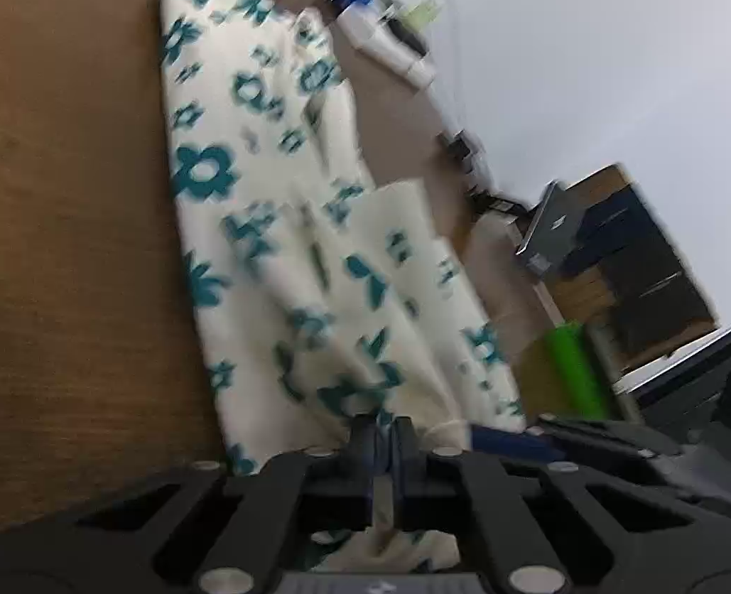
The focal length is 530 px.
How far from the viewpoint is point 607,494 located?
8.4 cm

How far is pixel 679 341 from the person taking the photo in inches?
33.41

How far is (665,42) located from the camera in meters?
0.939

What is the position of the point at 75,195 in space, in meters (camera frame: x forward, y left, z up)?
(0.172, 0.107, 0.037)

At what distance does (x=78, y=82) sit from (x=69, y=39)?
1.32 inches

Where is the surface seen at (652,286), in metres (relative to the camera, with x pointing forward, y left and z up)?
(0.899, -0.541, 0.019)

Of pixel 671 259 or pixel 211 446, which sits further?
pixel 671 259

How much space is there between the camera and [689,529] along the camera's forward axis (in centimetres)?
6.3

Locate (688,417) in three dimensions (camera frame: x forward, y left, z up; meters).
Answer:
(1.082, -0.774, -0.291)

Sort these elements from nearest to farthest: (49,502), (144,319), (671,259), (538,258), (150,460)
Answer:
1. (49,502)
2. (150,460)
3. (144,319)
4. (538,258)
5. (671,259)

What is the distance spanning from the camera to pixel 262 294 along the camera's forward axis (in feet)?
0.639

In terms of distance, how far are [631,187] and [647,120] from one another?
1.024 feet

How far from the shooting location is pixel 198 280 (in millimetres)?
185

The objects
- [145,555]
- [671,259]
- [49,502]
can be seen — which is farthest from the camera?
[671,259]

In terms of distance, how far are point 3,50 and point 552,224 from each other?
44.8 cm

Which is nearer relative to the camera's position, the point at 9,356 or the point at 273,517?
the point at 273,517

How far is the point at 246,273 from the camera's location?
0.196 m

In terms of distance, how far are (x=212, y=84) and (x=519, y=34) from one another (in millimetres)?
803

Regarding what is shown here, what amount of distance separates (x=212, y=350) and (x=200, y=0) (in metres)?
0.219

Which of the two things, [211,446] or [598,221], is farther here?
[598,221]

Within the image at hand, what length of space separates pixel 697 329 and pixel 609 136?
575 mm

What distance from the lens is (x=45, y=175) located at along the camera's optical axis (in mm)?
165

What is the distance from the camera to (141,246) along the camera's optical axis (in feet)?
0.613
